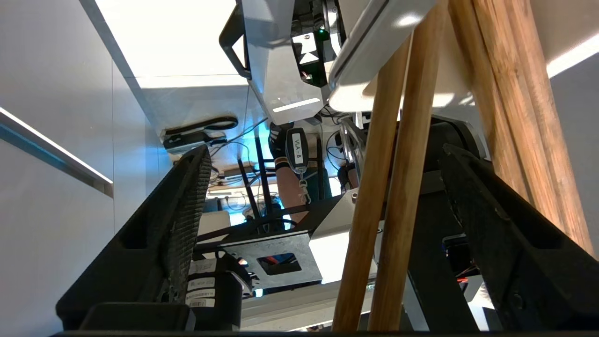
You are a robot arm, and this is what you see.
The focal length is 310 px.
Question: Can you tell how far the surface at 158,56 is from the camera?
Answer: Approx. 849 mm.

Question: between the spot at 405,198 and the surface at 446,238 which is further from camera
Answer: The surface at 446,238.

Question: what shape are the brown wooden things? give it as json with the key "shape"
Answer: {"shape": "long and thin, like rods"}

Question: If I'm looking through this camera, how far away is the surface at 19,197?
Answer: Approx. 353 mm.

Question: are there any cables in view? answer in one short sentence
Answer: yes, there are some cables in view.

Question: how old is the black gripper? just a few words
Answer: can't tell from a photo

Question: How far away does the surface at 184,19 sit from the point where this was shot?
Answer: Approx. 750 mm.

